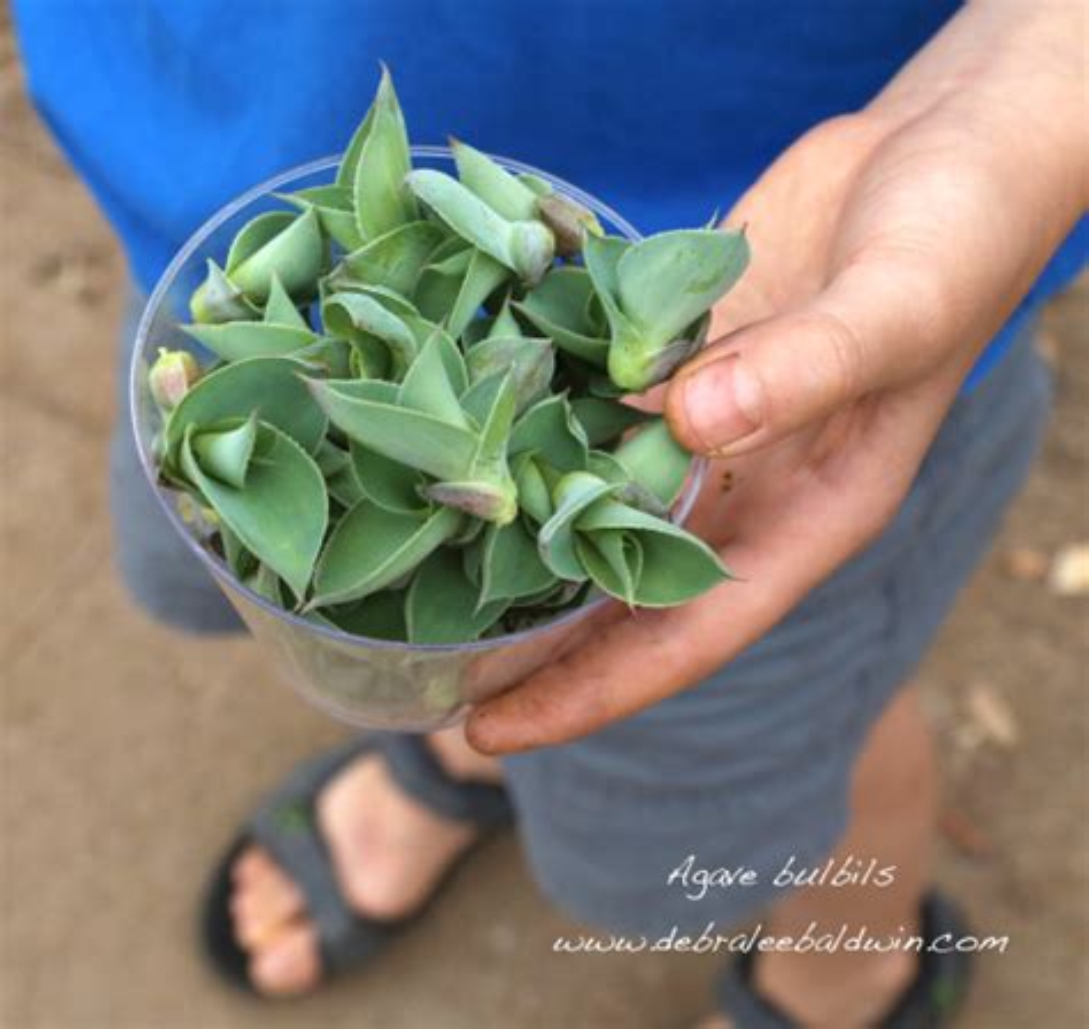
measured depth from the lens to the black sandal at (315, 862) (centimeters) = 75.6
